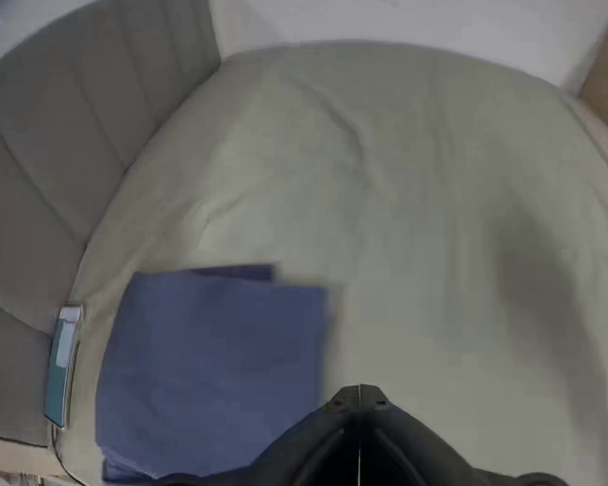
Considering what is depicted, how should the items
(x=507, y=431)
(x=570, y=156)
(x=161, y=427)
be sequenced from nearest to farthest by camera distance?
(x=507, y=431)
(x=161, y=427)
(x=570, y=156)

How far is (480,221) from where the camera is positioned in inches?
10.96

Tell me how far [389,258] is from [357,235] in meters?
0.044

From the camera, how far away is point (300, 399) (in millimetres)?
201

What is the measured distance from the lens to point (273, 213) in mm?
320

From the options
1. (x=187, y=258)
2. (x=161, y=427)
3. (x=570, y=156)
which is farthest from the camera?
(x=570, y=156)

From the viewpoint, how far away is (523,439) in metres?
0.136

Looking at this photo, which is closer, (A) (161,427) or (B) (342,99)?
(A) (161,427)

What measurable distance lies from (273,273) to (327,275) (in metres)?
0.056

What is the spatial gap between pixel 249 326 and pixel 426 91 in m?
0.581

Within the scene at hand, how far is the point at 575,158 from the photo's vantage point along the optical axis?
1.179ft

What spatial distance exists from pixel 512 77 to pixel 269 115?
0.892 m

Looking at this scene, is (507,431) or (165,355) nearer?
(507,431)

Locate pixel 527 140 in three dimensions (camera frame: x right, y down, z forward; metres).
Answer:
(0.438, -0.237, 0.384)

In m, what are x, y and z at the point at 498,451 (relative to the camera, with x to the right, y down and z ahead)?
(0.167, 0.187, 0.138)

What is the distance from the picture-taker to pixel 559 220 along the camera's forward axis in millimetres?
267

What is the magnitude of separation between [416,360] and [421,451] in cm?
17.6

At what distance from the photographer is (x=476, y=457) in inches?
5.54

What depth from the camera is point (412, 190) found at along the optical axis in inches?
12.38

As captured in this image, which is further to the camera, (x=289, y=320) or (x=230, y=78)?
(x=230, y=78)

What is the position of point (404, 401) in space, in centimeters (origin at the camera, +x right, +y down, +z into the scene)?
(8.2, 13.7, 18.6)

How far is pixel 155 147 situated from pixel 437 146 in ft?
1.724

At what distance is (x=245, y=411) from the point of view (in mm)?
200
